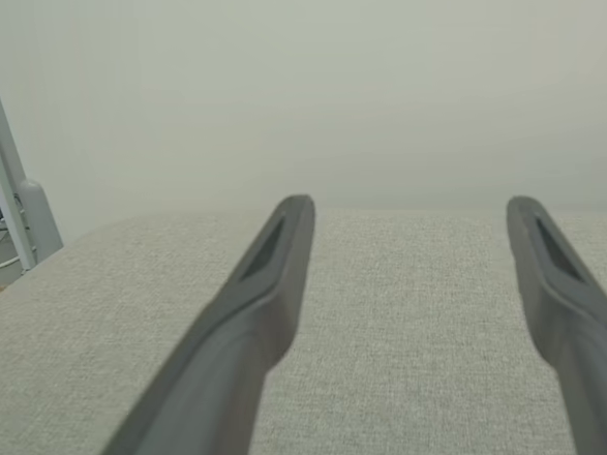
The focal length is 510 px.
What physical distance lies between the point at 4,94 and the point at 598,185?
36.40 inches

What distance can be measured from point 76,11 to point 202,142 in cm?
24.6

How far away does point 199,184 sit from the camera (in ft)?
2.87

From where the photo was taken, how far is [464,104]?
67.5 cm

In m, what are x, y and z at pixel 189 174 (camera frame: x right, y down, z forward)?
(-0.176, -0.087, 0.868)

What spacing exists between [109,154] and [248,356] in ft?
2.89

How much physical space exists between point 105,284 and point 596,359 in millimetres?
407

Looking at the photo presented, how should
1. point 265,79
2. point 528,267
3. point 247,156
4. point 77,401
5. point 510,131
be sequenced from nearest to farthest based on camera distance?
point 528,267 < point 77,401 < point 510,131 < point 265,79 < point 247,156

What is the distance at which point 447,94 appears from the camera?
0.68 m

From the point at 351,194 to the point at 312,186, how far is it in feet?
0.20

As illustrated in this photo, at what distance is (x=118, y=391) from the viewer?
31.6 centimetres

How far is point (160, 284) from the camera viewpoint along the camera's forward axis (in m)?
0.41

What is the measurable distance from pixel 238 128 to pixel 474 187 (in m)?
0.37

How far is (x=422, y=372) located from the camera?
28.0cm

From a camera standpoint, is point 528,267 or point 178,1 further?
point 178,1

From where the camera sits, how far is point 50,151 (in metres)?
0.93

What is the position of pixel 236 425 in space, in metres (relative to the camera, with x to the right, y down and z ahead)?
(-0.008, 0.025, 0.071)

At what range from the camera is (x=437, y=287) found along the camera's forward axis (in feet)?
1.12

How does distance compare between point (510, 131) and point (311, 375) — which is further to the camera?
point (510, 131)

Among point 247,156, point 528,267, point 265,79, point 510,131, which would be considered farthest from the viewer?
point 247,156

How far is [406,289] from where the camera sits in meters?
0.35

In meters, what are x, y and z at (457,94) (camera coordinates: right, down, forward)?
(0.210, -0.184, 0.672)

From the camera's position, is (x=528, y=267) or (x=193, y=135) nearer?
(x=528, y=267)
